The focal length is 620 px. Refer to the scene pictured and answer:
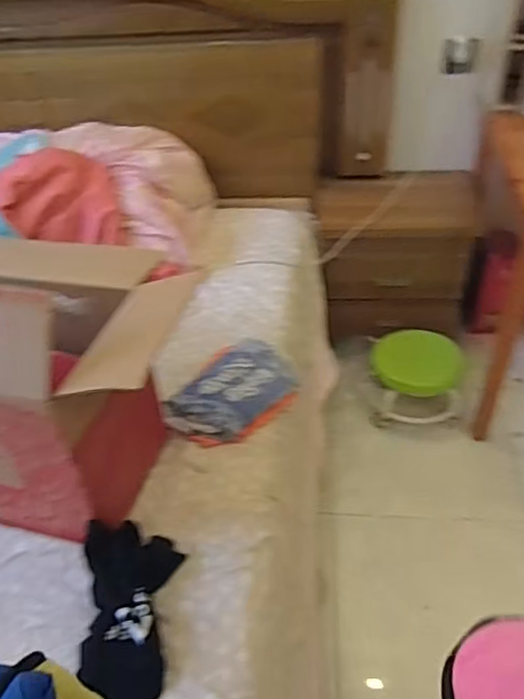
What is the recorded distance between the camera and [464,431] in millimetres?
1782

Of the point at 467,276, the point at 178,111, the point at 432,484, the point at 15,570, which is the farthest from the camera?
the point at 178,111

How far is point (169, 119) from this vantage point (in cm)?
224.0

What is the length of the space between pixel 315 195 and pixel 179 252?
21.23 inches

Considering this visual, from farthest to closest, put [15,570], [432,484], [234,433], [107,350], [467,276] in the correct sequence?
1. [467,276]
2. [432,484]
3. [234,433]
4. [15,570]
5. [107,350]

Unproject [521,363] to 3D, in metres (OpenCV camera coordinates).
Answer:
(0.778, 0.047, 1.911)

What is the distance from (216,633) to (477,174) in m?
1.59

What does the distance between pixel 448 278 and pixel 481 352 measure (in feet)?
1.02

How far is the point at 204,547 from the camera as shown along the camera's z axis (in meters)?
1.03

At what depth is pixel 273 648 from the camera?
0.94 m

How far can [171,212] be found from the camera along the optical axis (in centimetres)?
176.4

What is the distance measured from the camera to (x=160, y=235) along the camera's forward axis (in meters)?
1.59

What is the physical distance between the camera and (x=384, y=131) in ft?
6.15

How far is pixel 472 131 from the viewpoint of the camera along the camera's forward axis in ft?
6.18

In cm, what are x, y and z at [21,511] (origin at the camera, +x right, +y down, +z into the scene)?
(-42.0, 28.3, 105.6)

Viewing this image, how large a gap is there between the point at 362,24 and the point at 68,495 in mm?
1439

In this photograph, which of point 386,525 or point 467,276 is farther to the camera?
point 467,276

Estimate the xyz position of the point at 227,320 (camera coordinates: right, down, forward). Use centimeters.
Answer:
(-8.5, -6.7, 151.3)

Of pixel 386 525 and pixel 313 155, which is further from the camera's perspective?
pixel 313 155

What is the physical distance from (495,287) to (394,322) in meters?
0.31

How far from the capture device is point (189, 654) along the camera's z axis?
0.88 m

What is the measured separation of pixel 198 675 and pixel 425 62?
1.63 m

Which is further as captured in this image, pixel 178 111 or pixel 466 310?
pixel 178 111
